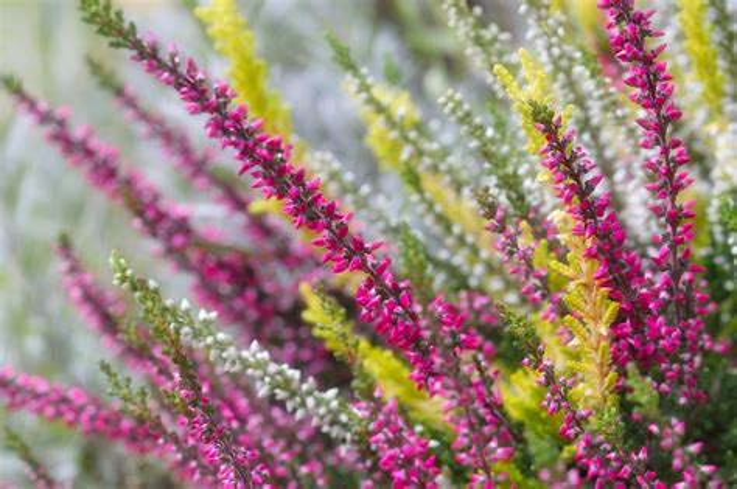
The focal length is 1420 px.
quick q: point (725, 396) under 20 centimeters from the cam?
No
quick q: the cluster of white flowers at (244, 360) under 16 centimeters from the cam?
No
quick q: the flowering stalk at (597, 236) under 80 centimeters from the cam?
Yes
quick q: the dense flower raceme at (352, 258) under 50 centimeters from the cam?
Yes
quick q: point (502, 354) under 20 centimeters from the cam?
No
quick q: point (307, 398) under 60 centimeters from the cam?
Yes
